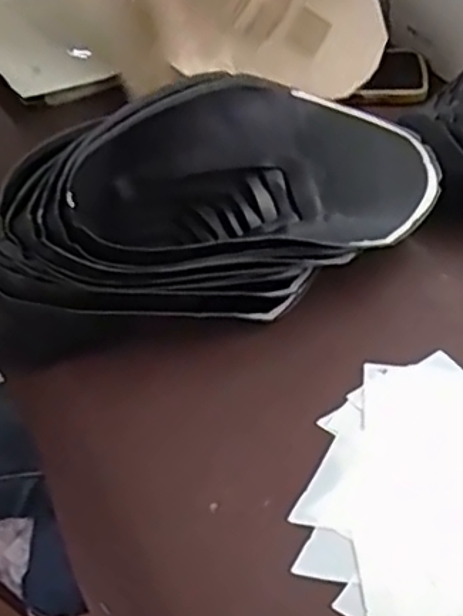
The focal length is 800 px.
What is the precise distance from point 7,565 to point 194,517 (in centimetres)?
92.5

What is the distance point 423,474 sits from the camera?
0.424 m

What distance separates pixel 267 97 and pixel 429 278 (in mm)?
169

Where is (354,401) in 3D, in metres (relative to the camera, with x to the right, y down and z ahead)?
(0.073, 0.056, 0.468)

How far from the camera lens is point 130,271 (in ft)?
1.559

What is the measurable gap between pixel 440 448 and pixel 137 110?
0.291m

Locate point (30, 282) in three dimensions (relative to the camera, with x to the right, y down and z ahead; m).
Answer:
(-0.114, -0.014, 0.472)

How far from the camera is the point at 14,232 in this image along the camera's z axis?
1.600 feet

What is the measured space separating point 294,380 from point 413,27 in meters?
0.420

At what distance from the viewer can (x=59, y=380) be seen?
0.518 metres

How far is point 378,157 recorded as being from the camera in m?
0.557

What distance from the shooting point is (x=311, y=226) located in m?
0.541

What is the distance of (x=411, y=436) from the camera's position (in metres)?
0.444

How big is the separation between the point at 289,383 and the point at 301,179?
159 mm

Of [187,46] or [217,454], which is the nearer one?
[217,454]

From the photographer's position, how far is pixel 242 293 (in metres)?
0.503

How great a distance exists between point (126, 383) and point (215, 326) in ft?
0.218

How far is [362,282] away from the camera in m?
0.538

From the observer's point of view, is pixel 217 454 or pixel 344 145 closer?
pixel 217 454

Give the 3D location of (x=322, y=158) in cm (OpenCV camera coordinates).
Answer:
(6.5, -10.5, 57.0)

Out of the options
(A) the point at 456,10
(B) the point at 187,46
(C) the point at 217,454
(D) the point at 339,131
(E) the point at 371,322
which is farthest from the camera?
(A) the point at 456,10

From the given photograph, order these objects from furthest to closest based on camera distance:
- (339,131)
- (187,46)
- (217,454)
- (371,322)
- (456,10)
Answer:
1. (456,10)
2. (187,46)
3. (339,131)
4. (371,322)
5. (217,454)
